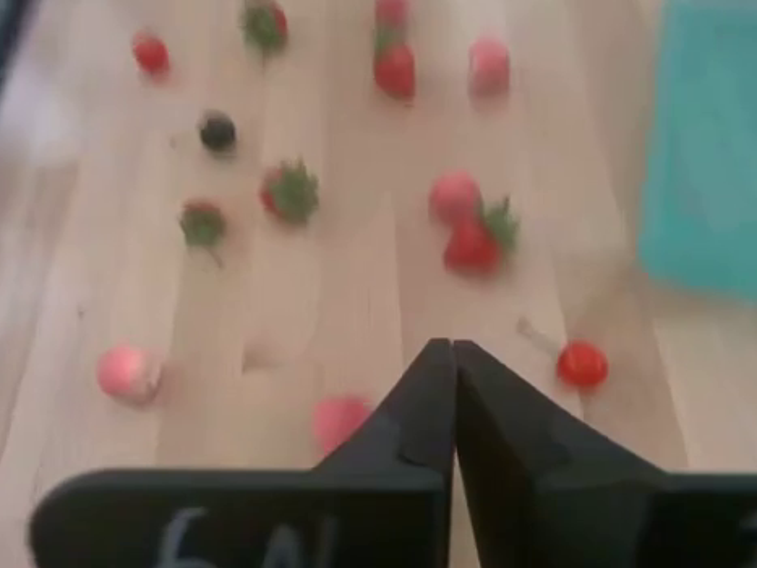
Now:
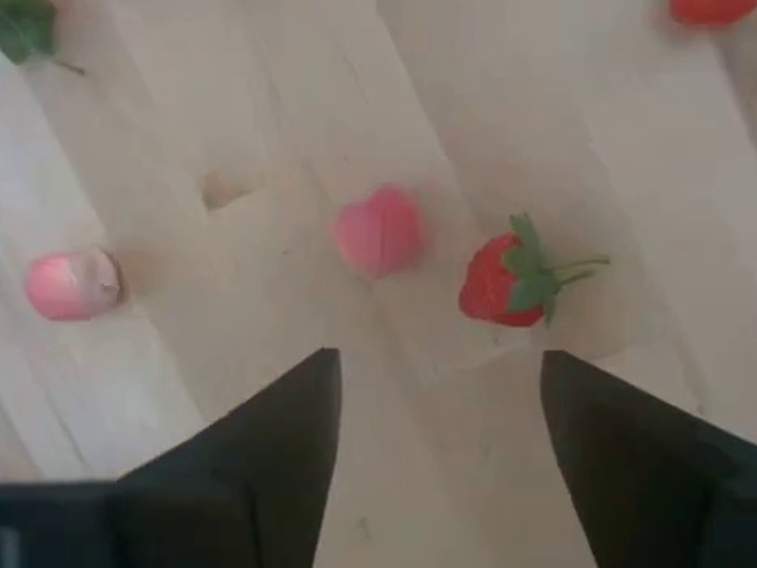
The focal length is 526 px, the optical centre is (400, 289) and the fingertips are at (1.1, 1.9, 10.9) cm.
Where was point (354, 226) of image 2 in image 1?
[328, 409]
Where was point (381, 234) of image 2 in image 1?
[342, 420]
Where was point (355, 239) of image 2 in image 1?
[325, 417]
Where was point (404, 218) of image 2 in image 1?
[360, 416]
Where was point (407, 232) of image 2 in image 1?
[357, 426]
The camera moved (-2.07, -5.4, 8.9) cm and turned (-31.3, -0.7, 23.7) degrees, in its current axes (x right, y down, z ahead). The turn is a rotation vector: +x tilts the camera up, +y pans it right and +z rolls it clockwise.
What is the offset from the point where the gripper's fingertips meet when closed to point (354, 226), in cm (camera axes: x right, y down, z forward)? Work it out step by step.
Match in image 1: (328, 409)
Lens distortion: small
Corrected for the turn = (328, 409) rotated by (31.3, 0.7, -23.7) degrees = (328, 141)
Shift in y = 141 - 226 = -85 px
Pixels from centre = 141 - 289 = -148 px
Depth = (focal length × move down - pixels from centre × move ahead) / shift = (526 × (-5.4) - (-148) × 8.9) / (-85) = (-2840.4 - (-1317.2)) / (-85) = -1523.2 / (-85) = 17.9 cm
Right of the camera = (x - centre x) × depth / focal length = (354 - 400) × 17.9 / 526 = -1.6 cm
Down from the camera = (y - centre y) × depth / focal length = (226 - 289) × 17.9 / 526 = -2.1 cm
From the fingertips = (right, down, depth) - fingertips = (-1.6, -2.1, 17.9) - (1.1, 1.9, 10.9) = (-2.7, -4.0, 7.0) cm
Between the fingers? no
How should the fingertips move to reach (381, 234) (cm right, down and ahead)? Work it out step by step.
Match in image 1: (342, 420)
Lens distortion: small
Corrected for the turn = (342, 420) rotated by (31.3, 0.7, -23.7) degrees = (346, 145)
Shift in y = 145 - 234 = -89 px
Pixels from centre = 145 - 289 = -144 px
Depth = (focal length × move down - pixels from centre × move ahead) / shift = (526 × (-5.4) - (-144) × 8.9) / (-89) = (-2840.4 - (-1281.6)) / (-89) = -1558.8 / (-89) = 17.5 cm
Right of the camera = (x - centre x) × depth / focal length = (381 - 400) × 17.5 / 526 = -0.6 cm
Down from the camera = (y - centre y) × depth / focal length = (234 - 289) × 17.5 / 526 = -1.8 cm
From the fingertips = (right, down, depth) - fingertips = (-0.6, -1.8, 17.5) - (1.1, 1.9, 10.9) = (-1.7, -3.7, 6.6) cm
Between the fingers? no
